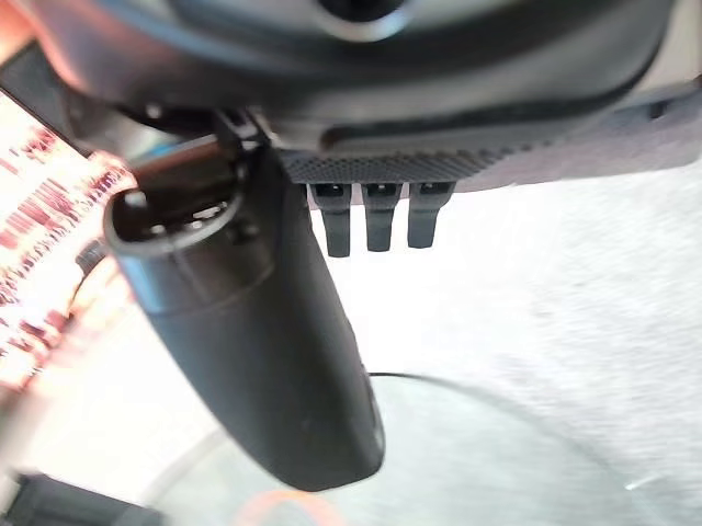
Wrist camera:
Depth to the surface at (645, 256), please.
About 178 millimeters.
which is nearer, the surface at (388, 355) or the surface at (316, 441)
The surface at (316, 441).
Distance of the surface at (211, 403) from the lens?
About 67 millimeters.
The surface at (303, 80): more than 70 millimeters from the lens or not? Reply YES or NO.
NO.
